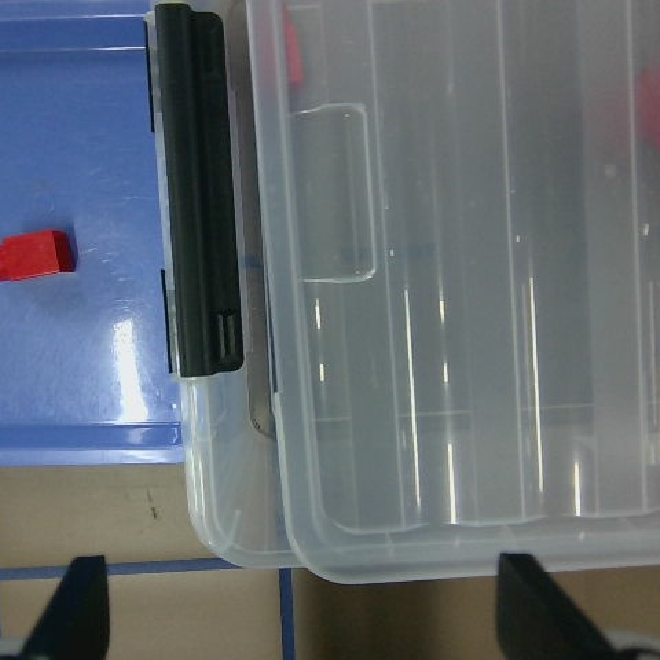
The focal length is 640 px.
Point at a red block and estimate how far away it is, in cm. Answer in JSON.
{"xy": [40, 253], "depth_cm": 45.5}
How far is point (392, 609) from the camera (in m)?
0.507
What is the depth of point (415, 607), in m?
0.506
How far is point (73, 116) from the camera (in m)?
0.475
